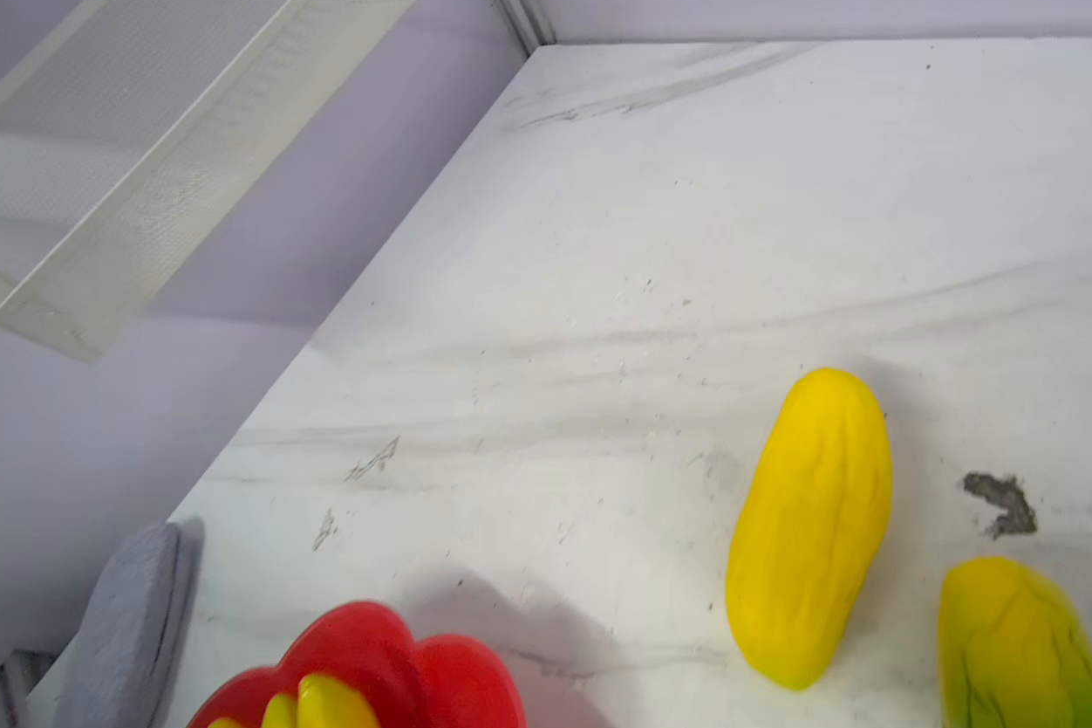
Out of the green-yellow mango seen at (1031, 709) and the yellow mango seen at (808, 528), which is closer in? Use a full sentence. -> In this photo, of the green-yellow mango seen at (1031, 709) and the yellow mango seen at (808, 528), the one closer to the camera is the green-yellow mango.
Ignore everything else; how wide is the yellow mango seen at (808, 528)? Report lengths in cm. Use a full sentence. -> The width across the yellow mango seen at (808, 528) works out to 5.4 cm.
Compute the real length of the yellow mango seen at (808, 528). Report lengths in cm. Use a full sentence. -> Measured end to end, the yellow mango seen at (808, 528) is approximately 11.8 cm.
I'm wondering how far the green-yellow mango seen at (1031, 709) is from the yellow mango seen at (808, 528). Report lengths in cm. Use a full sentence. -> The distance from the yellow mango seen at (808, 528) to the green-yellow mango seen at (1031, 709) is 8.3 cm.
